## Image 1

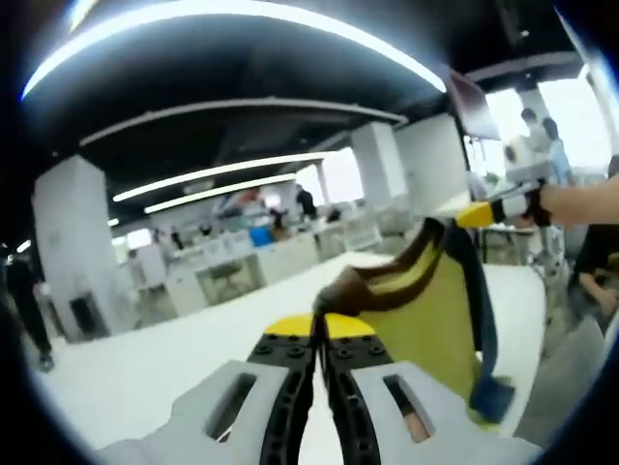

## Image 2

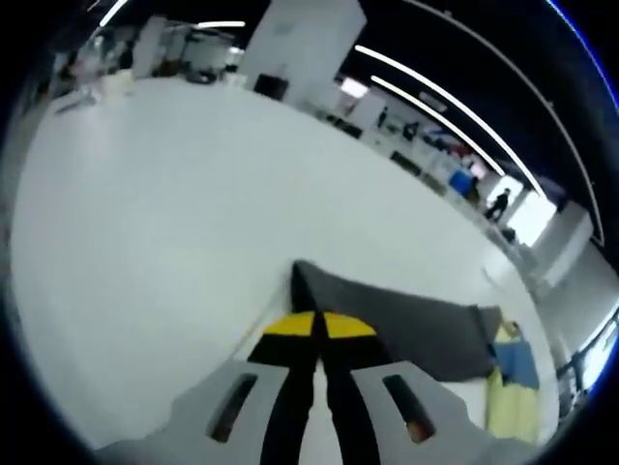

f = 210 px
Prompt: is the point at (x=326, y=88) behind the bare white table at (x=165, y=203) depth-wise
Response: Yep.

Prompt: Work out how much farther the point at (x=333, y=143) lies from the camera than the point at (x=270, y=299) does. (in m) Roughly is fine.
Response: 0.5 metres.

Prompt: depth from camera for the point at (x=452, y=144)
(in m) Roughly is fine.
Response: 6.0 metres.

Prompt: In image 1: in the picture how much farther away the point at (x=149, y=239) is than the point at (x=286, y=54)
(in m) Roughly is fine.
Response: 1.8 metres.

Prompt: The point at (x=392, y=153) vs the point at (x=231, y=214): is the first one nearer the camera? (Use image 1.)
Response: Yep.

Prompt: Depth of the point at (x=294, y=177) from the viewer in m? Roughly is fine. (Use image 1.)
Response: 6.8 metres.

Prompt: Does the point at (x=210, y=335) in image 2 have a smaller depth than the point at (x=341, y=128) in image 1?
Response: Yep.

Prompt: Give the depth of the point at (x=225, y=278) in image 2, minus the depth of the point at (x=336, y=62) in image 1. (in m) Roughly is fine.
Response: -2.1 metres.

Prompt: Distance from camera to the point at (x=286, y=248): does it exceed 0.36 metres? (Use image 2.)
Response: Nope.

